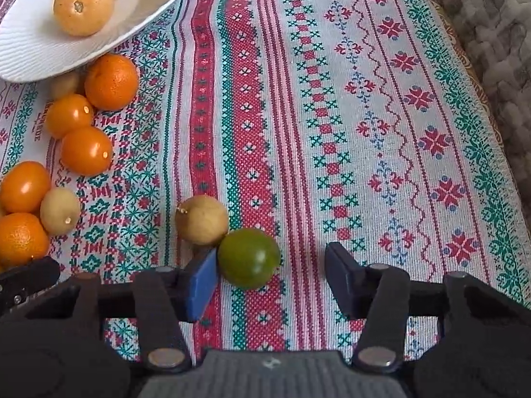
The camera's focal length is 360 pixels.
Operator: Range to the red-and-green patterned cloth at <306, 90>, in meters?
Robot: 0.206
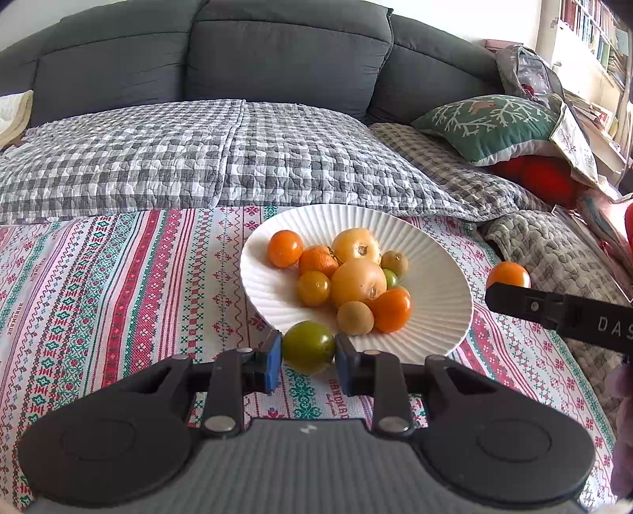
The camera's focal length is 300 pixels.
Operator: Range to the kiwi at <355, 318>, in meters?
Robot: 0.215
